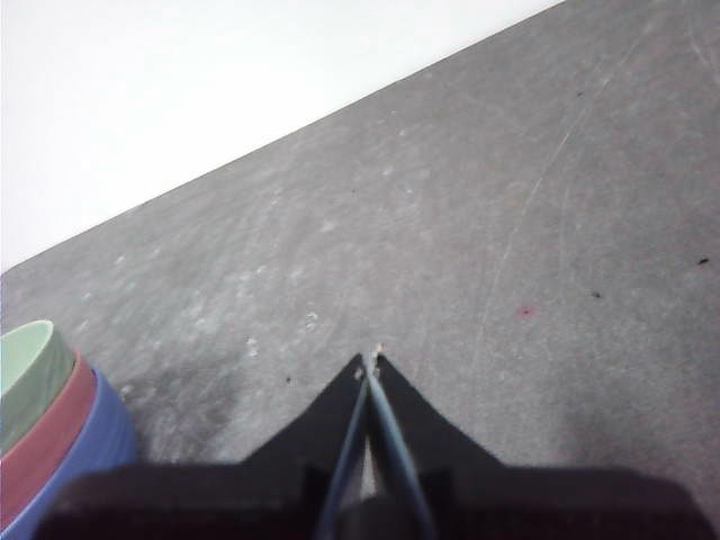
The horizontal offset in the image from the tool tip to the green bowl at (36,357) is 170 mm to the left.
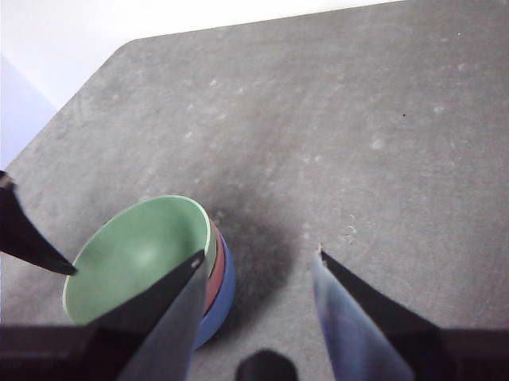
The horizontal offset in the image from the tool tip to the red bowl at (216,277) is 39 mm to the left.
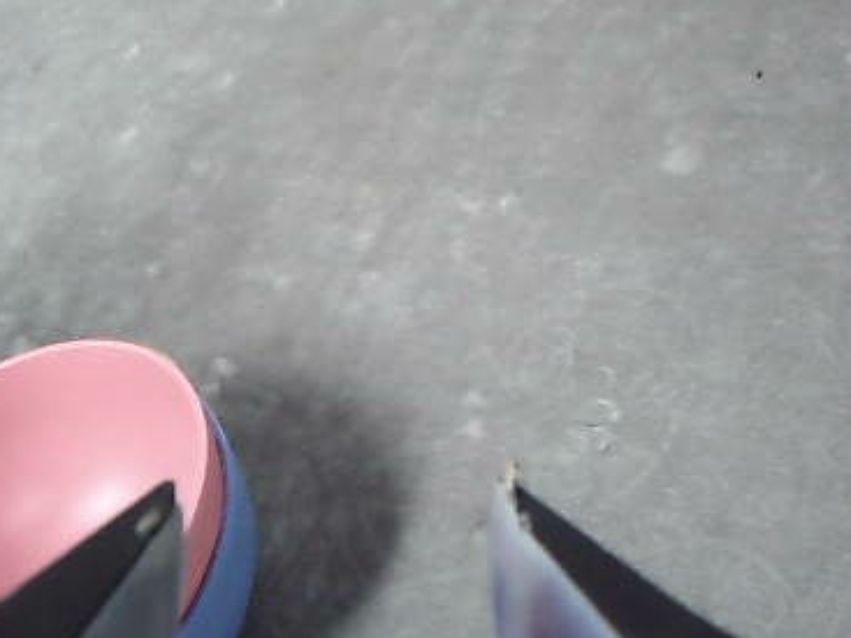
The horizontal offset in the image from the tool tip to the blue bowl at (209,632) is 41 mm to the left.
